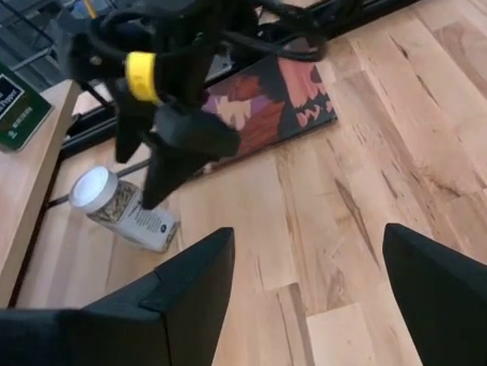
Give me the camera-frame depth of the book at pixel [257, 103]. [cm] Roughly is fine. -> It's roughly 44 cm from the lens.
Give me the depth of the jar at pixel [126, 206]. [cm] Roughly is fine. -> It's roughly 33 cm from the lens.
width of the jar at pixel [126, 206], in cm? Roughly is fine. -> The jar at pixel [126, 206]: about 5 cm.
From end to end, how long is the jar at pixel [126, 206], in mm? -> That's around 109 mm.
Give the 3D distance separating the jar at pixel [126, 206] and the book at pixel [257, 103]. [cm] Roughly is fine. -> The distance is about 20 cm.
